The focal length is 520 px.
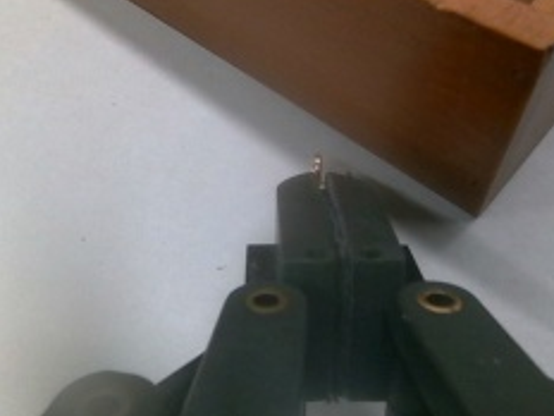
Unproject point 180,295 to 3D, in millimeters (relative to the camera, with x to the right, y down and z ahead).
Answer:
(-21, 19, 115)

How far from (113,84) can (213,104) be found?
32mm

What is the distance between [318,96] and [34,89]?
0.088m

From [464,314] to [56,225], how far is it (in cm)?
10.0

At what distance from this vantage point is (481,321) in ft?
0.211

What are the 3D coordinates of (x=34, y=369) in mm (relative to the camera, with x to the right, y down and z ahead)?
(-52, 34, 112)

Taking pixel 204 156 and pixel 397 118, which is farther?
pixel 204 156

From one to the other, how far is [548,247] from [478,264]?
15 mm

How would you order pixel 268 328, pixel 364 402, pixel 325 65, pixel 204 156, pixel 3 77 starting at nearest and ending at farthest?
pixel 268 328
pixel 364 402
pixel 325 65
pixel 204 156
pixel 3 77

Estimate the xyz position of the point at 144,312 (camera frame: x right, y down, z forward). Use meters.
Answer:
(-0.029, 0.023, 0.114)

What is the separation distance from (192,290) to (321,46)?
59 mm

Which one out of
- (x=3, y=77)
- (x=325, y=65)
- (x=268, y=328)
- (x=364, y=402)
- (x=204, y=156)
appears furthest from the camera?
(x=3, y=77)

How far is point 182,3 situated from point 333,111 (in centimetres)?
5.3

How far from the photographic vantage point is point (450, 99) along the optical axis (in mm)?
89

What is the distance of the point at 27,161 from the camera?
139 millimetres

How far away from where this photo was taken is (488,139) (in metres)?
0.090

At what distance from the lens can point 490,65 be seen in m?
0.077

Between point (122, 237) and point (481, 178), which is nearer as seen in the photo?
point (481, 178)

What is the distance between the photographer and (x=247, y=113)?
0.448 feet

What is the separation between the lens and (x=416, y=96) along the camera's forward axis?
96 mm

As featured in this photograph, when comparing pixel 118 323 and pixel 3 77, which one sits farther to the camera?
pixel 3 77

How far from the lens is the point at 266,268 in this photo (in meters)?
0.087

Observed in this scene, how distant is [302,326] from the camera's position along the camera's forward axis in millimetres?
66
